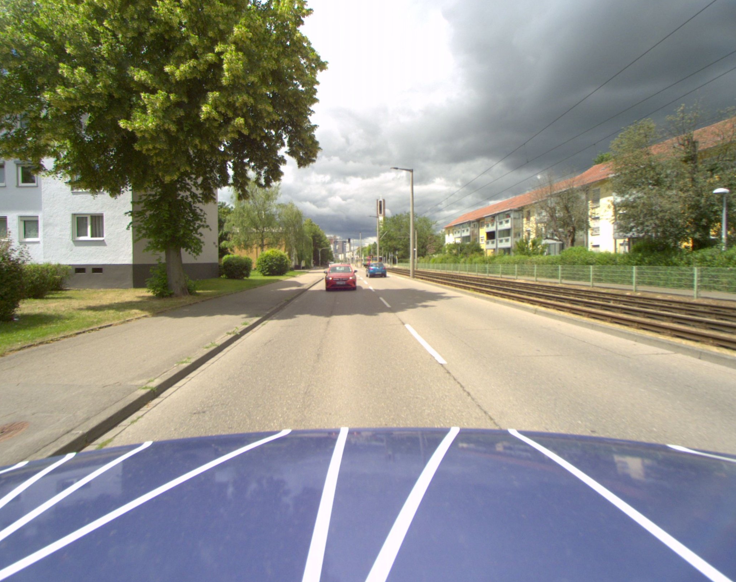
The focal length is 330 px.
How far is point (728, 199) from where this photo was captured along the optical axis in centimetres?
1389

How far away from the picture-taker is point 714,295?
46.6 ft

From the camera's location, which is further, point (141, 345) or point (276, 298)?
point (276, 298)

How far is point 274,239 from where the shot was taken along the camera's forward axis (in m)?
44.7

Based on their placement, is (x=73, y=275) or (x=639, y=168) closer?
(x=73, y=275)

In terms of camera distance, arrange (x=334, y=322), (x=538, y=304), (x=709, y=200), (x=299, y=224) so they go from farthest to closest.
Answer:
(x=299, y=224) > (x=709, y=200) > (x=538, y=304) > (x=334, y=322)

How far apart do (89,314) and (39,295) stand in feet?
14.2

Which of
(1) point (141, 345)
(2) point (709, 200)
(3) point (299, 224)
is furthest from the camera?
(3) point (299, 224)

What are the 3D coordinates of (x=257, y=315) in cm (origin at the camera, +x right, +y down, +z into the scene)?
(-339, 74, 984)

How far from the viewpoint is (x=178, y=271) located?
11.5m

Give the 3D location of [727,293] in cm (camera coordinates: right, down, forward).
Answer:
(1410, 1, 1405)

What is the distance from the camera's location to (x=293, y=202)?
162 ft

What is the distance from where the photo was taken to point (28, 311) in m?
8.64

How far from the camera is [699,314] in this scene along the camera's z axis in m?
10.8

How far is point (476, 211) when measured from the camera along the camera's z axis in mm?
65778

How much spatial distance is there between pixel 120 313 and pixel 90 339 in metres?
3.00

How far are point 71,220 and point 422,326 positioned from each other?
16.1 meters

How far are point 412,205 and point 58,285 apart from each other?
24039 millimetres

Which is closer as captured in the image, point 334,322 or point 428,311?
point 334,322

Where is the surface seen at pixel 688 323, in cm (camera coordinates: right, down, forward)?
(854, 82, 956)

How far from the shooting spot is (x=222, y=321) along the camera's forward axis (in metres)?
8.72

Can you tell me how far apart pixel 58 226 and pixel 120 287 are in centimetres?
396

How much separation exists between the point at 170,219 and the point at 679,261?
70.3ft
